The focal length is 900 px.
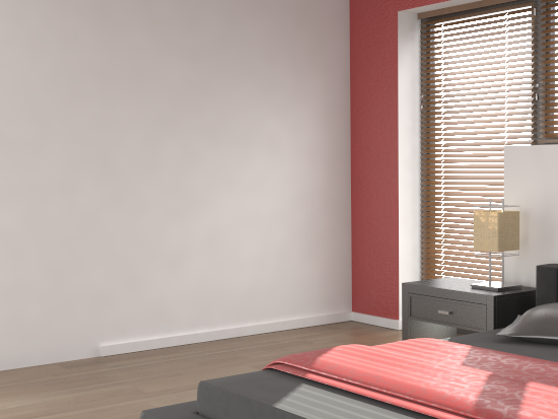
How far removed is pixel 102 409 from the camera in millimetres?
4135

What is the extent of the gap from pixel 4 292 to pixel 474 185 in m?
2.85

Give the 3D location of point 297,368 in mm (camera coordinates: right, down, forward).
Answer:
(72, 603, 3395)

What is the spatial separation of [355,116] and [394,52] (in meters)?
0.57

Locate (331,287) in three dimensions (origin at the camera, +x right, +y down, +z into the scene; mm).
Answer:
(367, 547, 6271)

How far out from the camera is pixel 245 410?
307 cm

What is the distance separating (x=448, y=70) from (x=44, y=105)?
2.54 meters

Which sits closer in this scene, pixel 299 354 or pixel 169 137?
pixel 299 354

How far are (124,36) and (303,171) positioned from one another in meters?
1.52

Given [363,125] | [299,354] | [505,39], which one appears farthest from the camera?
[363,125]

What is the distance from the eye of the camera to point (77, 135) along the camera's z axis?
520 centimetres

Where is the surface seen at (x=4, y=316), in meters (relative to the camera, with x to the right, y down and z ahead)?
(-1.49, 0.58, 4.99)

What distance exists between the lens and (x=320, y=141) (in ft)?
20.3

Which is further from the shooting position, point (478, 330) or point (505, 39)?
point (505, 39)

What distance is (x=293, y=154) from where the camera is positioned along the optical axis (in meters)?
6.05

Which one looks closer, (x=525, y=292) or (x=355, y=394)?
(x=355, y=394)

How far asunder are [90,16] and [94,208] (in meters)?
1.09

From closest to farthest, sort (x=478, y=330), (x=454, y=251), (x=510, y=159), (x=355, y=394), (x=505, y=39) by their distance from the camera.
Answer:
(x=355, y=394), (x=478, y=330), (x=510, y=159), (x=505, y=39), (x=454, y=251)

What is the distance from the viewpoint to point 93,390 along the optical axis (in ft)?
14.8

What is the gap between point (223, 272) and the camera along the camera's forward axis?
5.77 meters

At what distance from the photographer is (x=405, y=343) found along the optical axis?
3.80 meters

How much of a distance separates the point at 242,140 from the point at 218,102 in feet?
0.96

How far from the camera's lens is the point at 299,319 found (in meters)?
6.10
